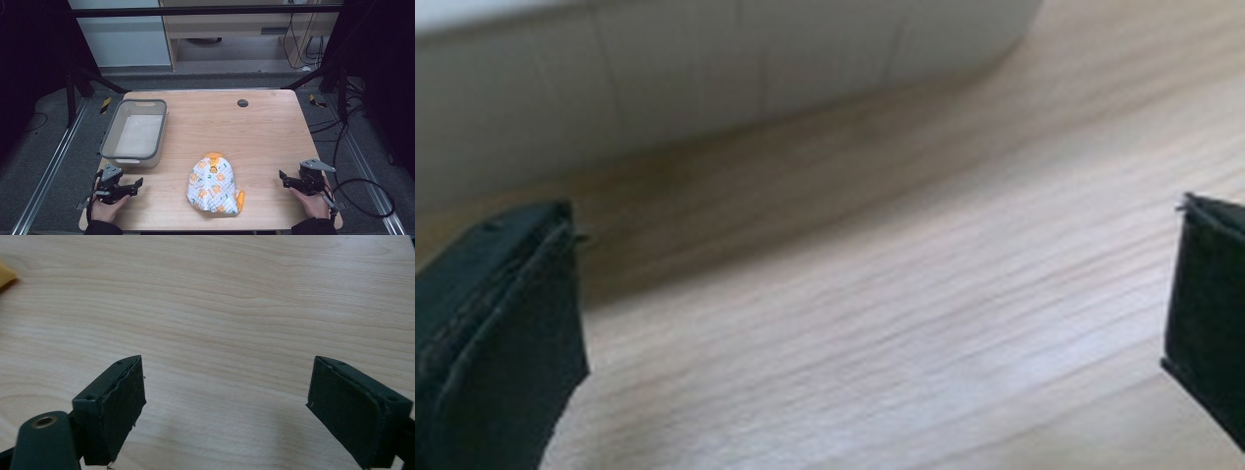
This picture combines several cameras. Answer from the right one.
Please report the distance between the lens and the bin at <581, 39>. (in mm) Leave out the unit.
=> 109
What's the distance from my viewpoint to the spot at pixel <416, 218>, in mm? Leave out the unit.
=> 140
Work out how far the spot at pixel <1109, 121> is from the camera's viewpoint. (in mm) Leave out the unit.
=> 162
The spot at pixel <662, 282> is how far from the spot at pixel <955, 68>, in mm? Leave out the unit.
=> 73
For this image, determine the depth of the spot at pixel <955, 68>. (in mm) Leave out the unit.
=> 155
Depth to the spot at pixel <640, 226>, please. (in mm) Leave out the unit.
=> 143
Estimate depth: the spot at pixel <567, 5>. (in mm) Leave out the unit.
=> 99
